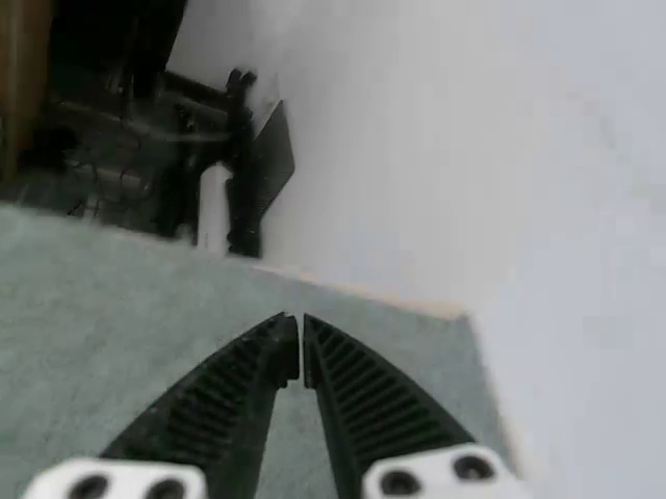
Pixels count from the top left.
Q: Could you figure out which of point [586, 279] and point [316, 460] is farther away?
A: My answer is point [586, 279].
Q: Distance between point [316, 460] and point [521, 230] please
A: Just about 31.6 cm.
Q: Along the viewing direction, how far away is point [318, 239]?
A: Looks like 90.5 cm.
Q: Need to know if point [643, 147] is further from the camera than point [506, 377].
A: No.
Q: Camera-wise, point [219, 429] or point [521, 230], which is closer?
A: It's point [219, 429].
